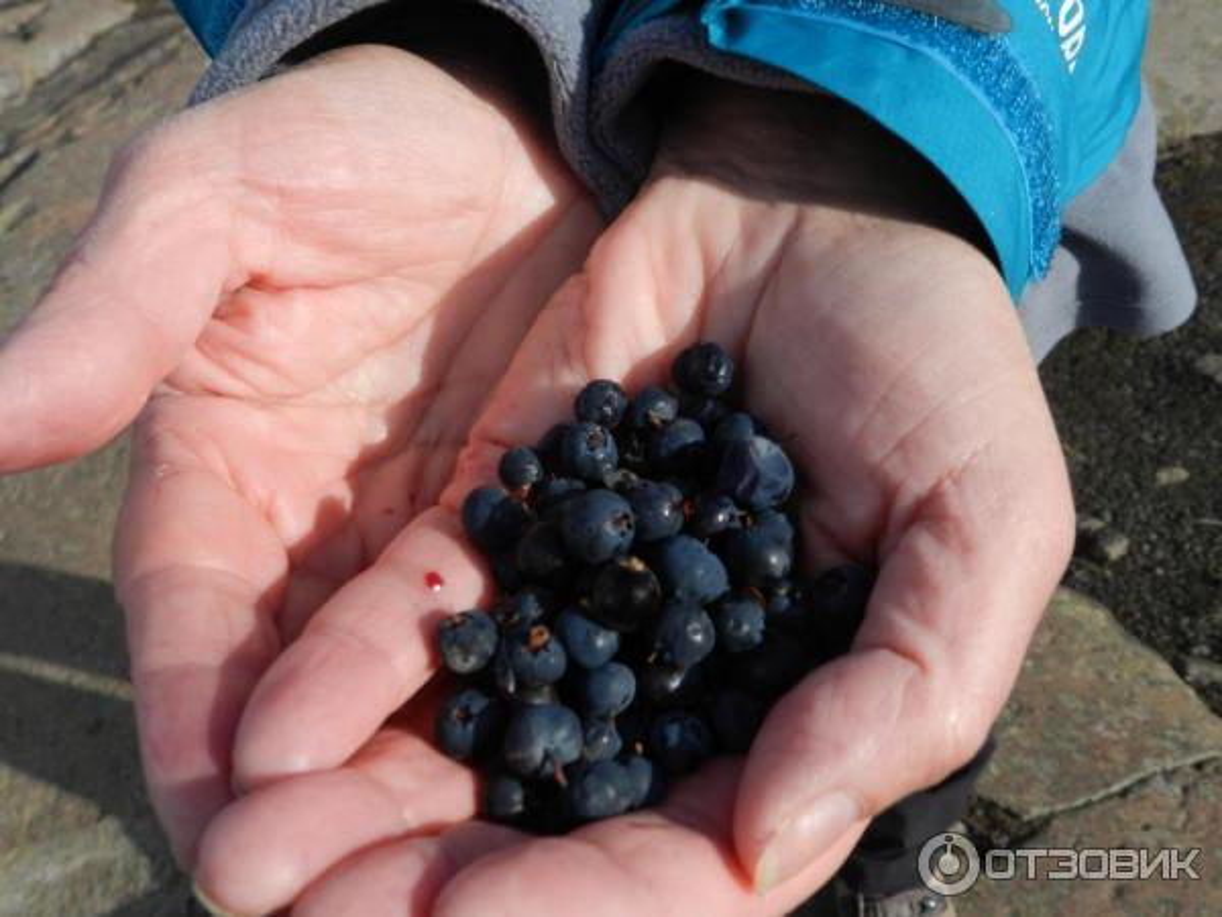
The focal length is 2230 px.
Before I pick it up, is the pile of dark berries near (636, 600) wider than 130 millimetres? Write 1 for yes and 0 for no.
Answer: 0
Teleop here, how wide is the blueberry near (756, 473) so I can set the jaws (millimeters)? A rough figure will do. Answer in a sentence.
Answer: A gripper closing on the blueberry near (756, 473) needs an opening of about 11 millimetres.
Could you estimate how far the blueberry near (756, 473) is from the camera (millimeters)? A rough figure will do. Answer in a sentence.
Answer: Measured from the camera, the blueberry near (756, 473) is 349 millimetres away.
